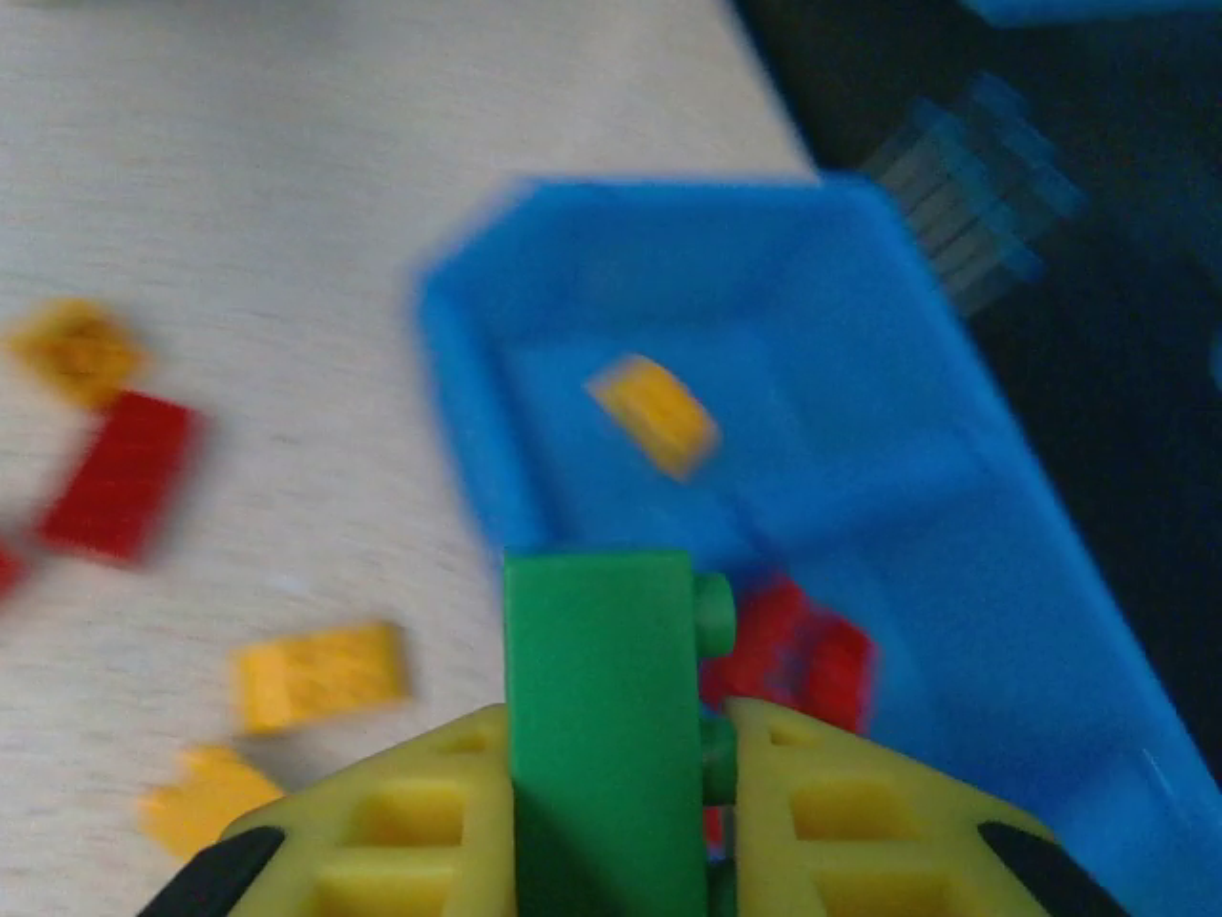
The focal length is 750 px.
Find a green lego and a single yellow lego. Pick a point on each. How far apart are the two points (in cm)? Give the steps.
Green lego: at (602, 734), depth ≈ 7.3 cm
Single yellow lego: at (653, 413), depth ≈ 38.3 cm
Gap across the image ≈ 5.7 cm
Depth gap = 38.3 − 7.3 = 31.0 cm
Straight-line distance = √(gap across the image² + depth gap²) = √(5.7² + 31.0²) = 31.5 cm
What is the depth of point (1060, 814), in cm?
27.2
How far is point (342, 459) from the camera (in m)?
0.331
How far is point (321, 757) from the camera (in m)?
0.281
